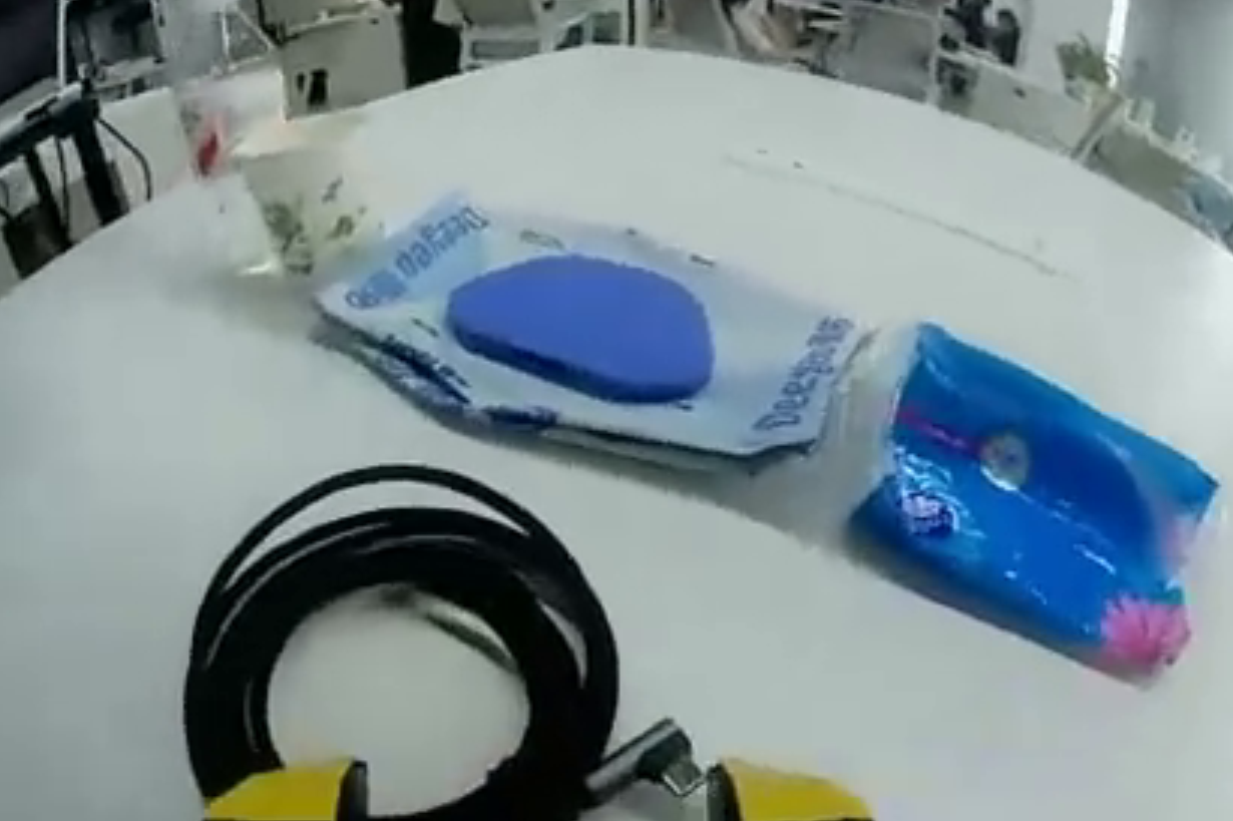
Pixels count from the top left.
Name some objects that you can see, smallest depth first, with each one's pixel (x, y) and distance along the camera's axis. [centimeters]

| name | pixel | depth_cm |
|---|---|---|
| light blue wipes package | [605, 338] | 22.6 |
| paper cup | [299, 175] | 24.2 |
| white office chair | [876, 46] | 204.8 |

